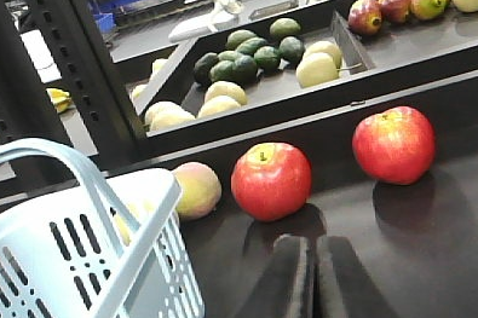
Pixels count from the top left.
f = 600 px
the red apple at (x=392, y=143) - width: 97 millimetres
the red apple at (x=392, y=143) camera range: 682 millimetres
